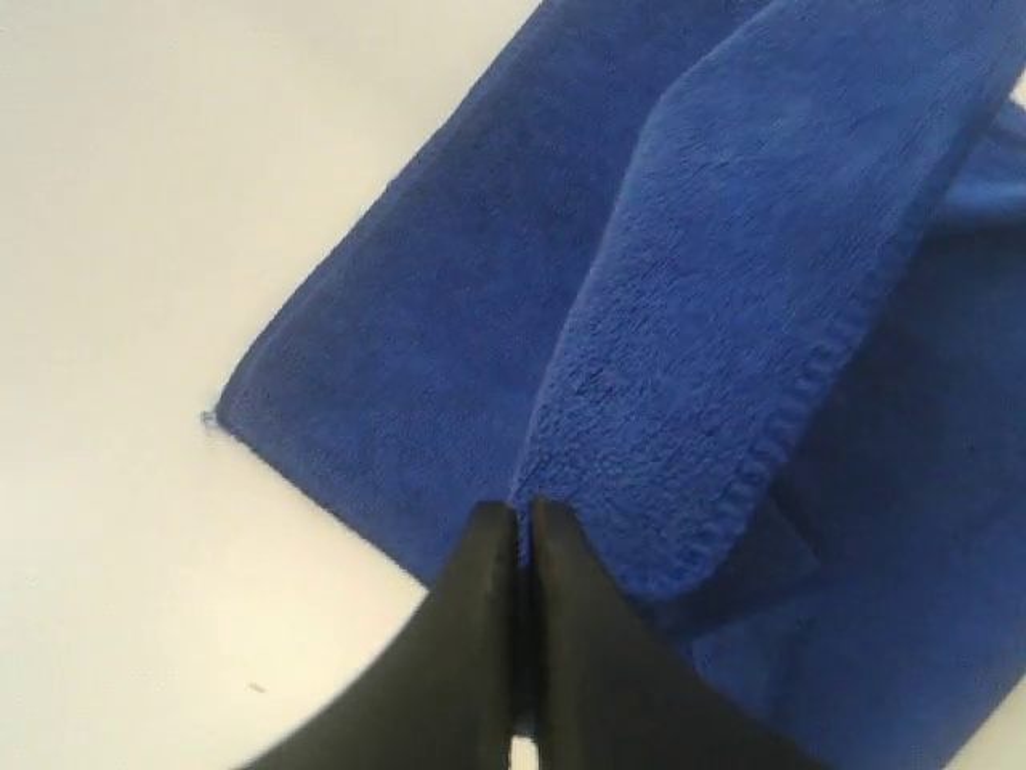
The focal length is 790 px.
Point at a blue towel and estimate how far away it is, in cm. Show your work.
Location: (579, 215)
Opposite edges: (230, 384), (1015, 384)
Apparent size = 1015 - 230 = 785 px
Real size ≈ 29.2 cm
Depth = focal length · real size / apparent size = 790 · 29.2 / 785 = 29.4 cm
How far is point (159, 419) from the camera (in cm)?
31.6
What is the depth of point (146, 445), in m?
0.316
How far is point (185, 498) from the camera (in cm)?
31.3
